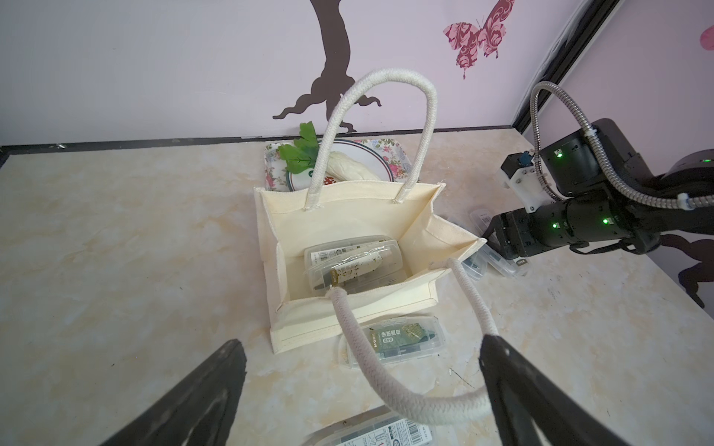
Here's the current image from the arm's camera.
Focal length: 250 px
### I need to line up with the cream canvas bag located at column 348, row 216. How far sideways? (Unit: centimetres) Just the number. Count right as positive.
-1.5

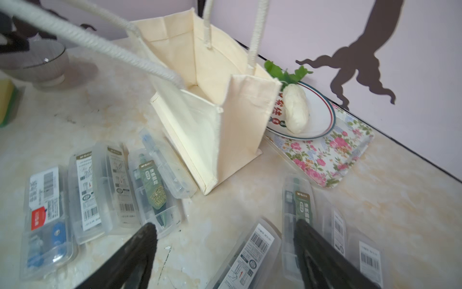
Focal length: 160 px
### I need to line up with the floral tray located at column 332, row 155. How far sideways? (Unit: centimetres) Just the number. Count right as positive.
20.6

